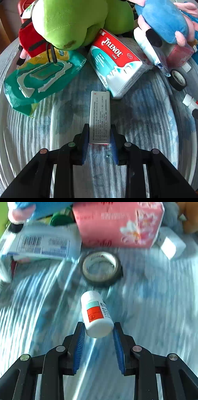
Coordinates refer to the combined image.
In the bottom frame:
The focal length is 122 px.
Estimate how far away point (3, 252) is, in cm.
12.8
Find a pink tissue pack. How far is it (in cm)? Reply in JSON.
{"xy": [117, 221], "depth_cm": 13.2}
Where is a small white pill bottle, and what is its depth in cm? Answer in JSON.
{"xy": [95, 313], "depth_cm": 11.0}
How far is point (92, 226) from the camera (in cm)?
14.3
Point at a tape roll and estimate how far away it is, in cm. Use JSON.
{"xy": [101, 268], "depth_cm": 17.2}
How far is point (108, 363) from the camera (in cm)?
12.3
